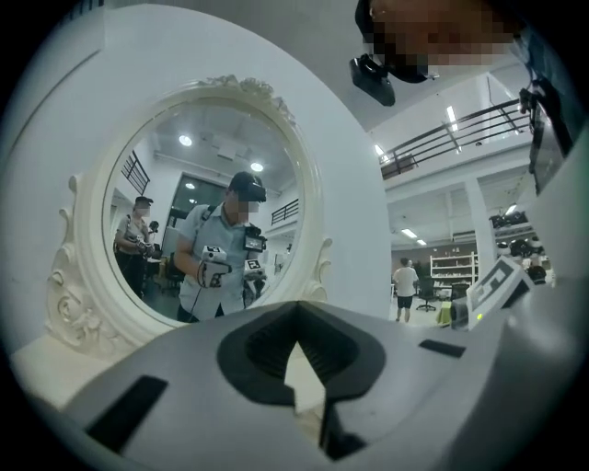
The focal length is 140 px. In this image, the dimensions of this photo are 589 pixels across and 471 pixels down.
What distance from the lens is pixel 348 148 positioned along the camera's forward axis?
23.49 inches

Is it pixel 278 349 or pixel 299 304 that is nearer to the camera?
pixel 278 349

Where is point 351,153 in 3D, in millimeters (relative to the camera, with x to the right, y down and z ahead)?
(279, -405, 606)

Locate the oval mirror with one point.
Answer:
[202,212]

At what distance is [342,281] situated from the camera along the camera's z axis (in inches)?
15.95

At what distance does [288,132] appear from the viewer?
35.6 cm

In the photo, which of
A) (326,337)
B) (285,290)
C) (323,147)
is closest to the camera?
(326,337)

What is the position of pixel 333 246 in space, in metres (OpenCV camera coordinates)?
(0.115, 0.035, 0.402)

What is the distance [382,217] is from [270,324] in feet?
2.71

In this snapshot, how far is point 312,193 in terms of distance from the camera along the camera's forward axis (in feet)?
1.20

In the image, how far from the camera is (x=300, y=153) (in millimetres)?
367

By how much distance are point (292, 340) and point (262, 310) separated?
0.04 metres

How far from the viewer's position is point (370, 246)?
0.55 m

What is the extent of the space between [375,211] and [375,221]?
56 millimetres

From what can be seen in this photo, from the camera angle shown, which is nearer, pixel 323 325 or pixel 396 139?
pixel 323 325

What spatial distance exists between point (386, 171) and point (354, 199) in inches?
116.87

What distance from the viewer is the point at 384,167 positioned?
2622 mm

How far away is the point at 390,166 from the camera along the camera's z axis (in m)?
2.48
